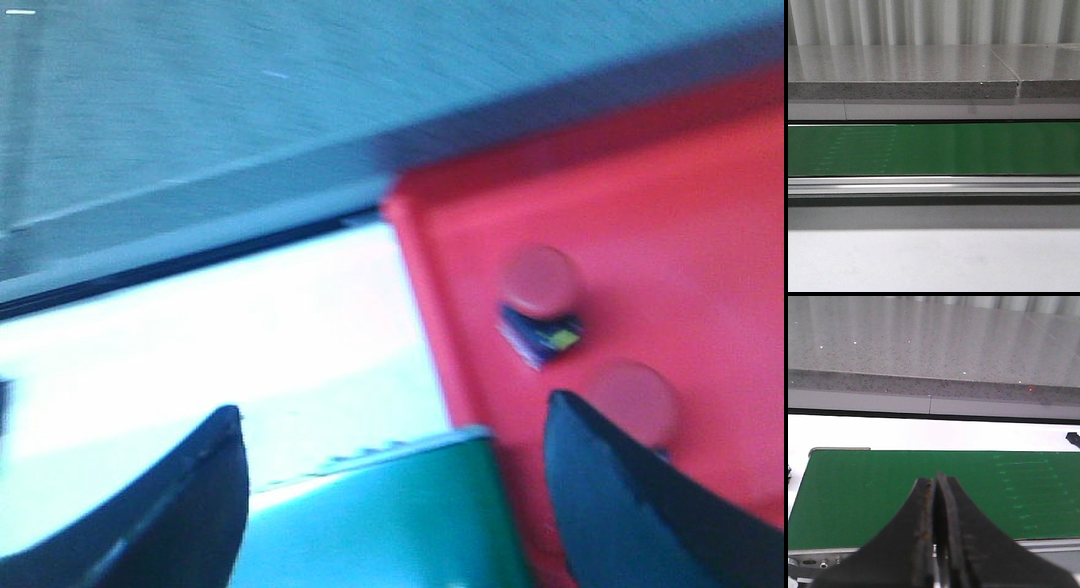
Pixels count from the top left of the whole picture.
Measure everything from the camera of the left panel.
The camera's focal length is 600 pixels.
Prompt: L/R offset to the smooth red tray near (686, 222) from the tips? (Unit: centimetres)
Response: Right 17.8 cm

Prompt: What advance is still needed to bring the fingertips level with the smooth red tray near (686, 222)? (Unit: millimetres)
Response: 265 mm

